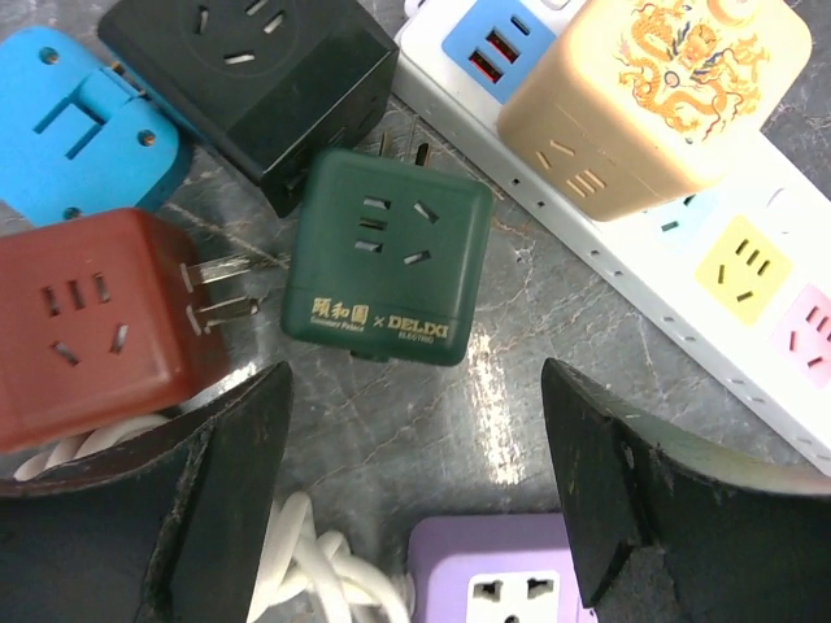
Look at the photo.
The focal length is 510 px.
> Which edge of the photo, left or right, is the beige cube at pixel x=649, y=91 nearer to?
right
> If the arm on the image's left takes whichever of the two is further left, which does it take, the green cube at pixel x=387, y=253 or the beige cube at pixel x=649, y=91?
the green cube
